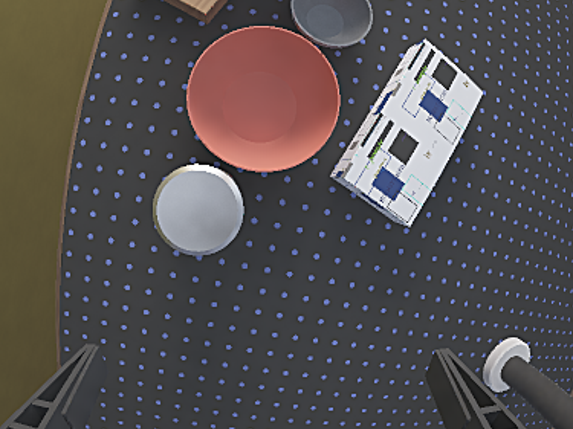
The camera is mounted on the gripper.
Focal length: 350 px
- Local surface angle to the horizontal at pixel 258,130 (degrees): 0
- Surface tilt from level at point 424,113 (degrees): 0
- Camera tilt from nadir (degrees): 11
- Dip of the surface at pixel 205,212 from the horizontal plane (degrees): 0
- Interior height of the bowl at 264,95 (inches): 2
